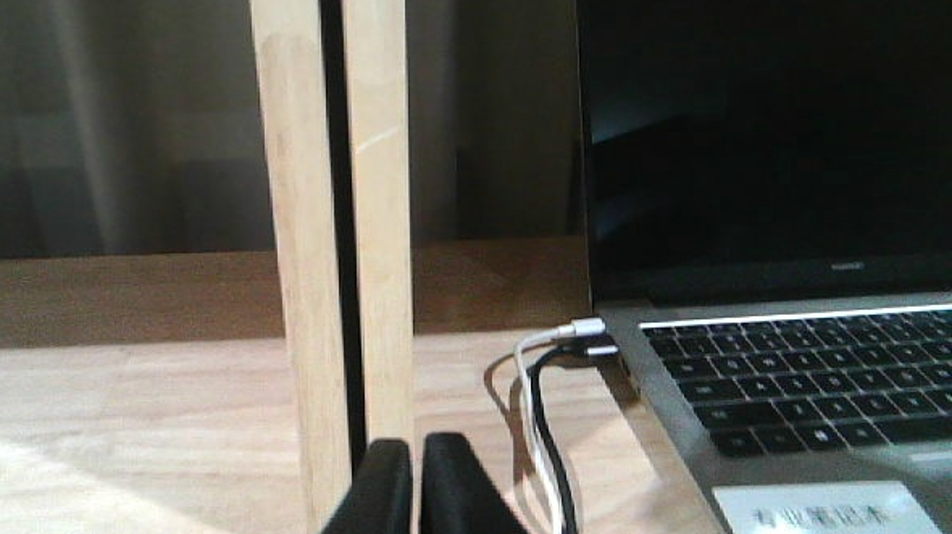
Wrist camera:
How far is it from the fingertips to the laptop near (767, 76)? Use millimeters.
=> 423 millimeters.
